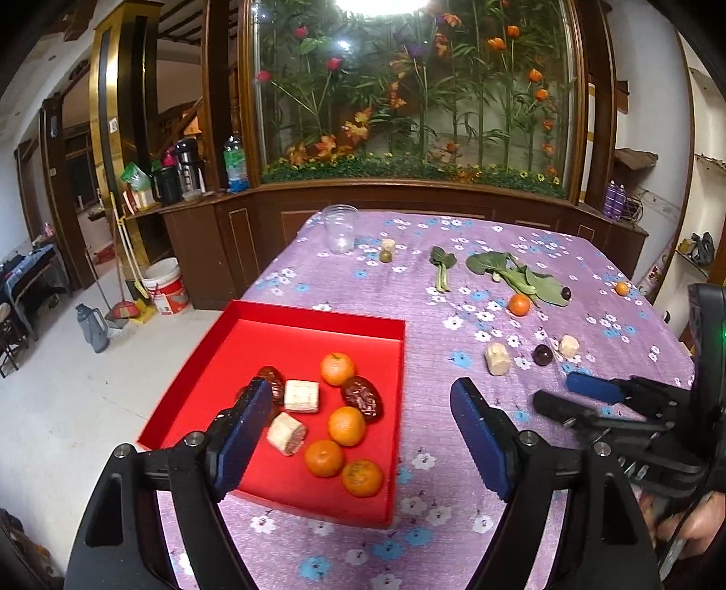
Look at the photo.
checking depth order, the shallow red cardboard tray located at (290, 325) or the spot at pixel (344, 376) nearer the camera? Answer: The spot at pixel (344, 376).
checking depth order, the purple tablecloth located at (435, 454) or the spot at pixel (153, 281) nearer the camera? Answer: The purple tablecloth located at (435, 454).
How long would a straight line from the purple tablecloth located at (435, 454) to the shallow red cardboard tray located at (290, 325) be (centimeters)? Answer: 23.9 cm.
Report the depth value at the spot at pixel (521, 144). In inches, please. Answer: 44.7 in.
